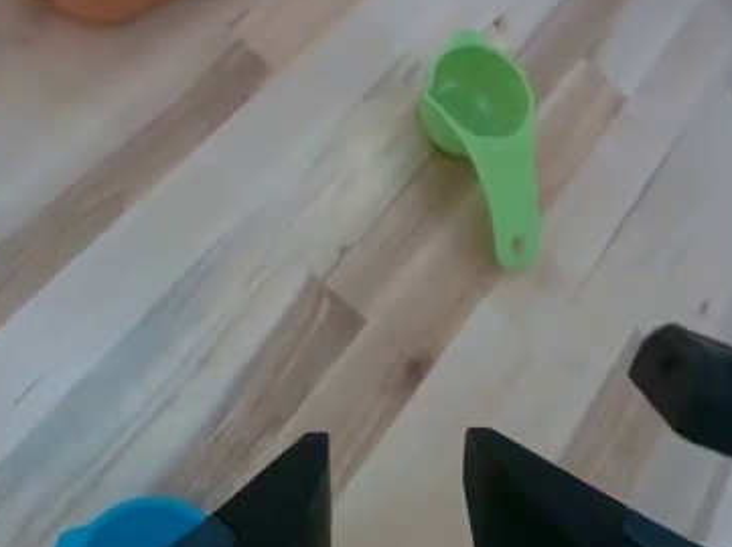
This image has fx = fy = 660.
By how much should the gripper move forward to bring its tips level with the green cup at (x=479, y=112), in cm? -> 34.1
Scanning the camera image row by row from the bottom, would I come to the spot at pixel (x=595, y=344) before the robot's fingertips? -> no
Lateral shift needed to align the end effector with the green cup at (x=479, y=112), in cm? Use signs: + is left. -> -7.9
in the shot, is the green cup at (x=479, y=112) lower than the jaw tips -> no
